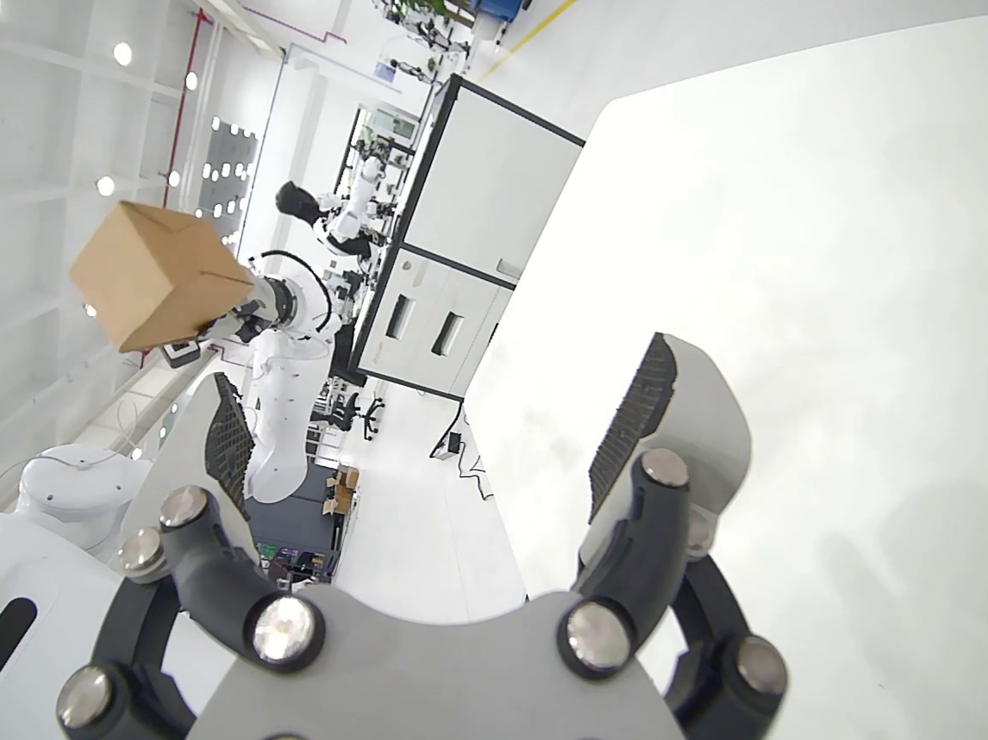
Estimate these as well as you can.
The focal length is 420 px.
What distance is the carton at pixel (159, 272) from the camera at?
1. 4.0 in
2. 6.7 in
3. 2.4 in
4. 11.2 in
4
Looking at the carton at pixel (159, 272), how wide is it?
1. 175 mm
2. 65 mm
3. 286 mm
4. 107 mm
4
